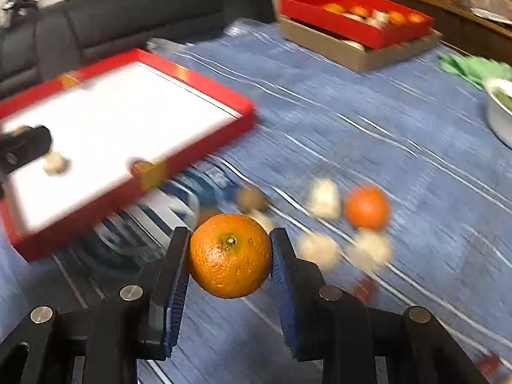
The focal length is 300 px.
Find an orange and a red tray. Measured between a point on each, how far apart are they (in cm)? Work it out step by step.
Orange: at (231, 247), depth ≈ 9.9 cm
Red tray: at (304, 8), depth ≈ 47.8 cm
Difference in the image plane ≈ 33.9 cm
Depth difference = 47.8 - 9.9 = 37.9 cm
Total distance = √(difference in the image plane² + depth difference²) = √(33.9² + 37.9²) = 50.8 cm
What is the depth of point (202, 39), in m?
1.202
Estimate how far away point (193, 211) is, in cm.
23.4
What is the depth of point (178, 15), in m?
1.147
